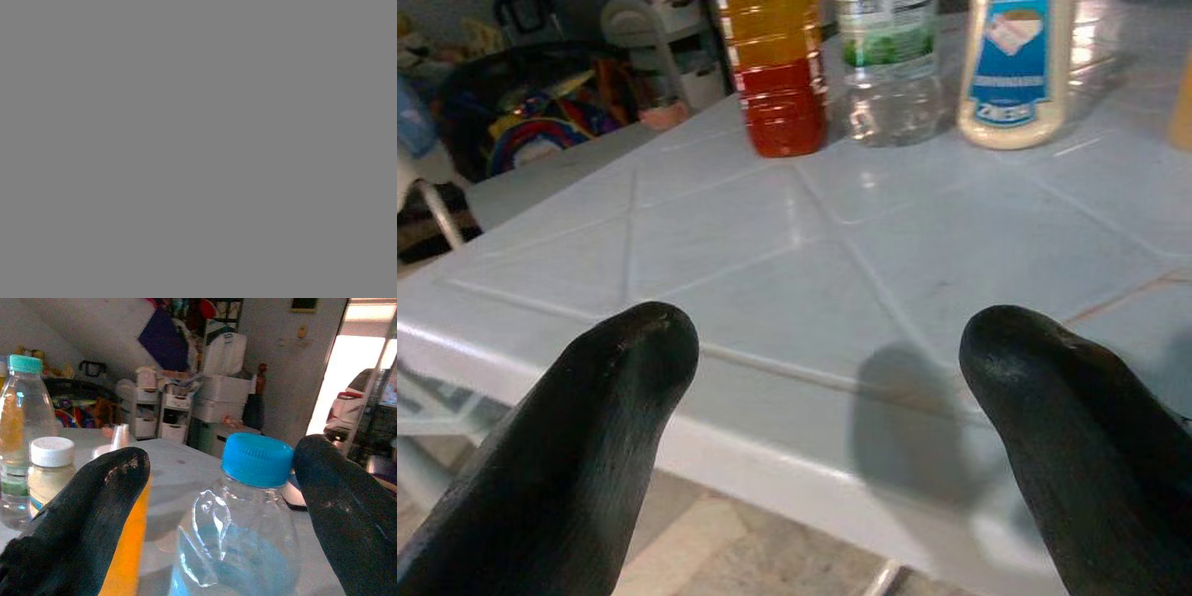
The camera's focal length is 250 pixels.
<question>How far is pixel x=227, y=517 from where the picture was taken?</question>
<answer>It's roughly 10.8 cm from the lens.</answer>
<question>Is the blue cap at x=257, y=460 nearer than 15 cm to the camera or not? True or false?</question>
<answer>true</answer>
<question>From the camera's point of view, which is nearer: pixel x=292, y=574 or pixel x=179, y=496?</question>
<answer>Pixel x=292, y=574 is nearer the lens.</answer>
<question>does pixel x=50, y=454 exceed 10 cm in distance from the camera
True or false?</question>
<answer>true</answer>
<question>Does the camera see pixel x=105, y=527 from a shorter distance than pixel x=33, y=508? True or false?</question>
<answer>true</answer>
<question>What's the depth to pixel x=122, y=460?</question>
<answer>About 8.2 cm.</answer>
